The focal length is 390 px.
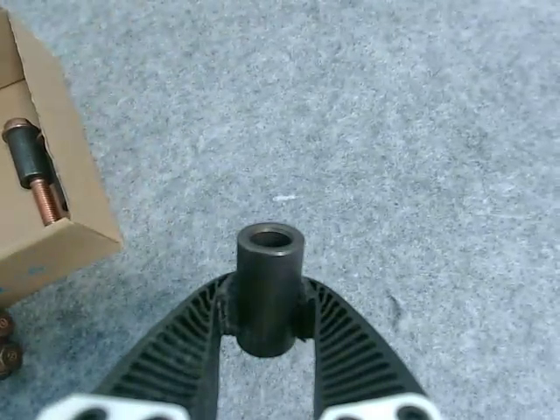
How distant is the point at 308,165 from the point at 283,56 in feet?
0.261

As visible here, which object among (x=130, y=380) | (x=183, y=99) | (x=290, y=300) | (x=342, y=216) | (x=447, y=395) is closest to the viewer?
(x=130, y=380)

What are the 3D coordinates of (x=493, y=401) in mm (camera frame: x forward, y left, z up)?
(190, -98, -92)

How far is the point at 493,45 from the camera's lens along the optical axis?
24.3cm

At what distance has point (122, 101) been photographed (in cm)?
26.3

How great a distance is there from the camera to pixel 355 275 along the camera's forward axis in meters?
0.215

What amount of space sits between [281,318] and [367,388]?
0.037m

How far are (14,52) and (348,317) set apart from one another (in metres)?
0.275

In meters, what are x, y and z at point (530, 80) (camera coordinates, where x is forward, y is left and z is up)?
(0.234, -0.142, 0.077)

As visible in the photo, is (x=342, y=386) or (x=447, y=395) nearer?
(x=342, y=386)

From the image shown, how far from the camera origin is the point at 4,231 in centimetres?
24.1

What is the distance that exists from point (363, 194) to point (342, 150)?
0.031m

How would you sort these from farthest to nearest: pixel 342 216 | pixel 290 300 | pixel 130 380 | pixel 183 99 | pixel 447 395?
pixel 183 99
pixel 342 216
pixel 447 395
pixel 290 300
pixel 130 380

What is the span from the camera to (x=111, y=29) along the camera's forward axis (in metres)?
0.282

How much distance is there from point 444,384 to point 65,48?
1.054ft

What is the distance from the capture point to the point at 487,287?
0.205 m

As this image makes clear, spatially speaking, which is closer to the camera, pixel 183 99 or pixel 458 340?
pixel 458 340

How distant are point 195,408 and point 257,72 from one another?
0.222 metres

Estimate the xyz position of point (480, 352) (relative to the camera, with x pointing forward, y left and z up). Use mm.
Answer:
(197, -95, -70)

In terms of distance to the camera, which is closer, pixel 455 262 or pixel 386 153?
pixel 455 262

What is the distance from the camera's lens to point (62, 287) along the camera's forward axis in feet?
0.755

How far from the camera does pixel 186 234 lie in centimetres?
23.1

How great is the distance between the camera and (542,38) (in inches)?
9.52
